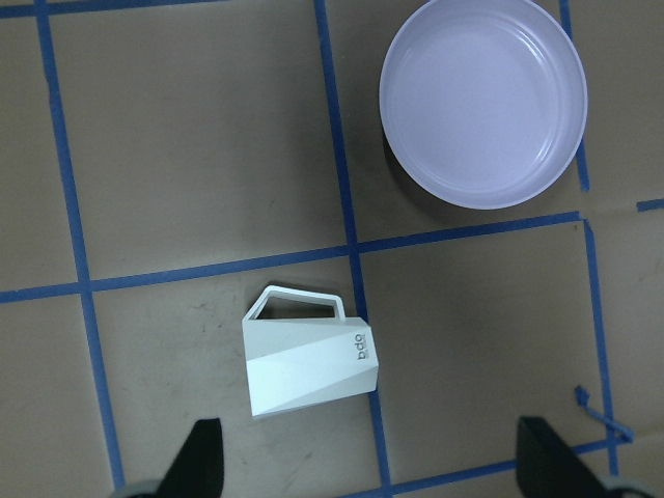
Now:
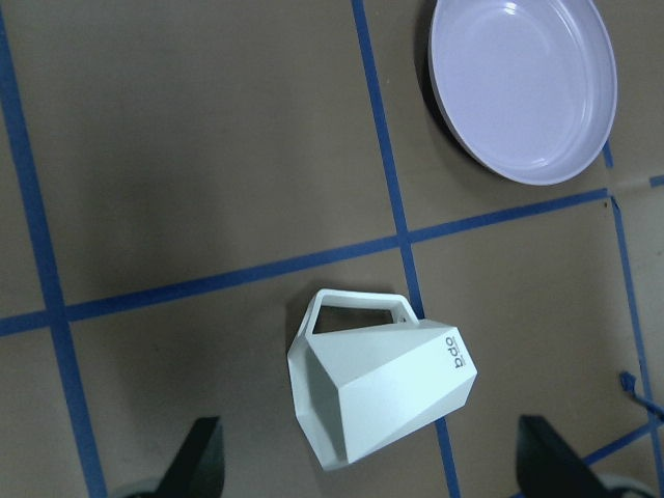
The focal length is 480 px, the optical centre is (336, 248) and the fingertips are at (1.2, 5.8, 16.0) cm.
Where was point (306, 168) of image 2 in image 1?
[270, 188]
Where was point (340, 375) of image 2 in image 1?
[252, 352]
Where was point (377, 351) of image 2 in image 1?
[291, 338]
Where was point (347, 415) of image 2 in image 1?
[251, 381]
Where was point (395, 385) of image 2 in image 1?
[299, 365]
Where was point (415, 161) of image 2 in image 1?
[370, 183]
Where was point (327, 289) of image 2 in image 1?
[273, 286]
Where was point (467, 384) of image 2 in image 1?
[368, 373]
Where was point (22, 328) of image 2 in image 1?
[62, 293]
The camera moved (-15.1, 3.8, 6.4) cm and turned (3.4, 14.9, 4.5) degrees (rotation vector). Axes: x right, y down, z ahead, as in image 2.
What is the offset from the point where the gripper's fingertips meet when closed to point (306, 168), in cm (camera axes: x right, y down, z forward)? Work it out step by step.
Match in image 1: (270, 188)
Lens distortion: small
With the camera's turn undone = (270, 188) rotated by (-3.4, -14.9, -4.5) degrees = (132, 224)
Disparity in x = 132 - 306 = -174 px
Pixels from centre = 132 - 336 = -204 px
Depth = (focal length · move right - pixels from centre · move ahead) / disparity = (480 · (-15.1) - (-204) · 6.4) / (-174) = (-7248 - (-1305.6)) / (-174) = -5942.4 / (-174) = 34.2 cm
Right of the camera = (x - centre x) · depth / focal length = (306 - 336) · 34.2 / 480 = -2.1 cm
Down from the camera = (y - centre y) · depth / focal length = (168 - 248) · 34.2 / 480 = -5.7 cm
Offset = (right, down, depth) - fingertips = (-2.1, -5.7, 34.2) - (1.2, 5.8, 16.0) = (-3.3, -11.5, 18.2) cm
Between the fingers? no
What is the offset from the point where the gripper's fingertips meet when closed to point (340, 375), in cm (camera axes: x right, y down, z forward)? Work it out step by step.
Match in image 1: (252, 352)
Lens distortion: small
With the camera's turn undone = (252, 352) rotated by (-3.4, -14.9, -4.5) degrees = (122, 405)
Disparity in x = 122 - 340 = -218 px
Pixels from centre = 122 - 336 = -214 px
Depth = (focal length · move right - pixels from centre · move ahead) / disparity = (480 · (-15.1) - (-214) · 6.4) / (-218) = (-7248 - (-1369.6)) / (-218) = -5878.4 / (-218) = 27.0 cm
Right of the camera = (x - centre x) · depth / focal length = (340 - 336) · 27.0 / 480 = 0.2 cm
Down from the camera = (y - centre y) · depth / focal length = (375 - 248) · 27.0 / 480 = 7.1 cm
Offset = (right, down, depth) - fingertips = (0.2, 7.1, 27.0) - (1.2, 5.8, 16.0) = (-1.0, 1.3, 11.0) cm
Between the fingers? no
